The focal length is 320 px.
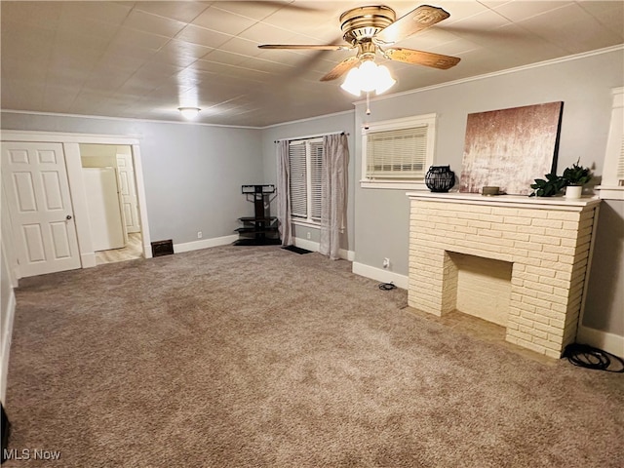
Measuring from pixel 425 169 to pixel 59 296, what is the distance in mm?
4834

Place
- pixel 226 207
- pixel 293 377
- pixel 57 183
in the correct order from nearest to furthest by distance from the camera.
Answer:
pixel 293 377 < pixel 57 183 < pixel 226 207

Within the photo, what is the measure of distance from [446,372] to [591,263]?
5.17 feet

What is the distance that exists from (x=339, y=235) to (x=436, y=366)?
318cm

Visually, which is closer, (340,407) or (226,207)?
(340,407)

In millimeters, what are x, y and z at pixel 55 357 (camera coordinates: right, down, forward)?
(-2218, 1065, 2766)

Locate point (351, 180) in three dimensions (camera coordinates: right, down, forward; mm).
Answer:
(639, -860, 5188)

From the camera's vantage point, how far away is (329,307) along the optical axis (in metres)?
3.66

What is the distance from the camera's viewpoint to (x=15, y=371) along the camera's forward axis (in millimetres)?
2561

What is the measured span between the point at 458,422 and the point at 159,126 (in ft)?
19.9

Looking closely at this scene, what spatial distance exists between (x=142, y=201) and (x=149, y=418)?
4484mm

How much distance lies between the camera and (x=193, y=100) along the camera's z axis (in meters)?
4.06

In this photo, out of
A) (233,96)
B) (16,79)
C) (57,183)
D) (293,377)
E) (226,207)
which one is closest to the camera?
(293,377)

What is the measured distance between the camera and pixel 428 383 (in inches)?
92.4

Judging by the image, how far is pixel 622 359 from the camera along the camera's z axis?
2607 millimetres

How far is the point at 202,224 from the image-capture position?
6492mm

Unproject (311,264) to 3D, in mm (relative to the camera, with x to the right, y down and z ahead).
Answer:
(-8, 507, 5285)

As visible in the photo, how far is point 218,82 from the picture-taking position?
10.6 ft

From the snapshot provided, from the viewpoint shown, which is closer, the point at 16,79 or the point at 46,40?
the point at 46,40

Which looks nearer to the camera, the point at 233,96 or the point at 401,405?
the point at 401,405

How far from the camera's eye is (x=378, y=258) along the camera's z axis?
448cm

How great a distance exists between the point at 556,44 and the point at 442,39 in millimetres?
876

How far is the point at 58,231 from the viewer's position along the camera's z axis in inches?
198
